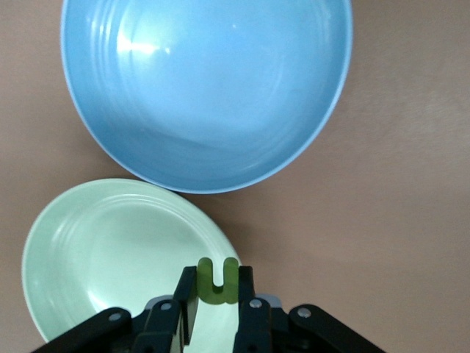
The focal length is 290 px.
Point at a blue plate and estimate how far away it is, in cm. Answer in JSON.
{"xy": [203, 93], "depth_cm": 22.0}
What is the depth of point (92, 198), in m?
0.235
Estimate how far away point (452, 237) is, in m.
0.212
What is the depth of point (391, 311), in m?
0.230
